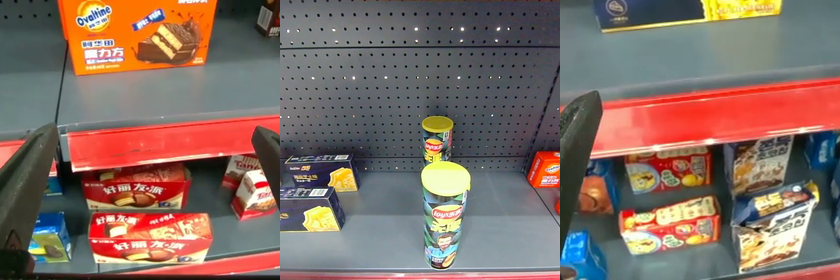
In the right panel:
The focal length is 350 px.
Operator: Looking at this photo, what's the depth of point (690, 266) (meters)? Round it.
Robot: about 0.55 meters
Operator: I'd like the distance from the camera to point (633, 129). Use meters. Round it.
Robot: about 0.24 meters
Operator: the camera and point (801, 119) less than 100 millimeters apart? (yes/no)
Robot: no
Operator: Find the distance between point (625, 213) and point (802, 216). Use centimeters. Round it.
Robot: about 25 centimeters
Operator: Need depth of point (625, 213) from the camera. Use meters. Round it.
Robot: about 0.52 meters
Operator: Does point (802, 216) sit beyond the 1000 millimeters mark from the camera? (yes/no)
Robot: no
